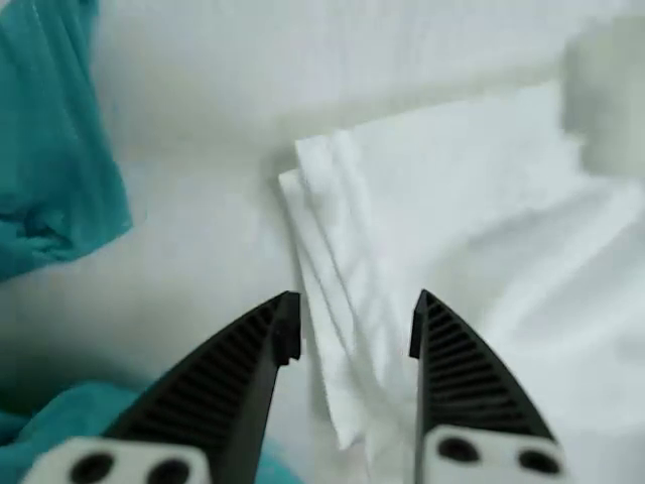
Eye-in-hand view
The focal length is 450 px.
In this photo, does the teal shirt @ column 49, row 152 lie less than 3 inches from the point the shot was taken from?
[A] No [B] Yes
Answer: [A]
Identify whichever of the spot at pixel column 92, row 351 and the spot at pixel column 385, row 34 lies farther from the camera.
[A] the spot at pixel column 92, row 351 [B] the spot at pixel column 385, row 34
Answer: [A]
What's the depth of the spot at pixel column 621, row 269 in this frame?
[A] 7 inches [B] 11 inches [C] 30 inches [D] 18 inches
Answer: [A]
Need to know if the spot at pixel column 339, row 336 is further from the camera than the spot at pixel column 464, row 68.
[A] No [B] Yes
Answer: [B]
